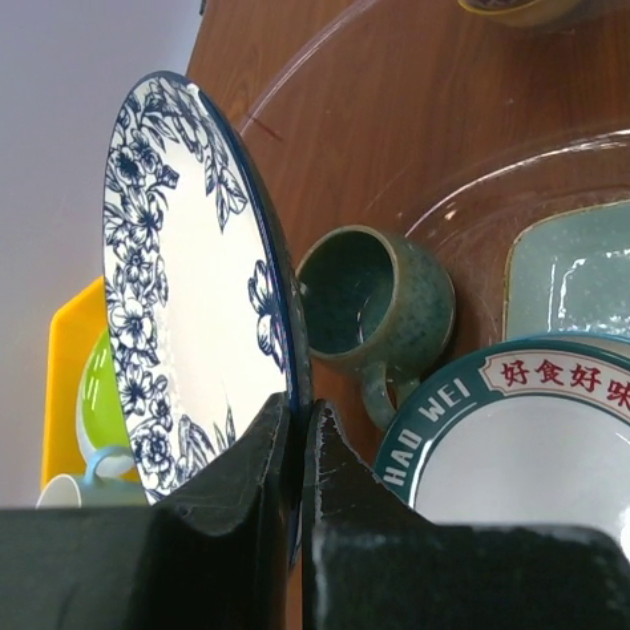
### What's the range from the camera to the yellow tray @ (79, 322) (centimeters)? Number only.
64.2

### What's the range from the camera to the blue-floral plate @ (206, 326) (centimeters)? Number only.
22.3

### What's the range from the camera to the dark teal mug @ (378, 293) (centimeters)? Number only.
40.6

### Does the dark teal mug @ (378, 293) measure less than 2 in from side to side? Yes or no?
no

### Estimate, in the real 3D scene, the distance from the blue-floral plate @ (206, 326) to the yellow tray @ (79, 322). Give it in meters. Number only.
0.494

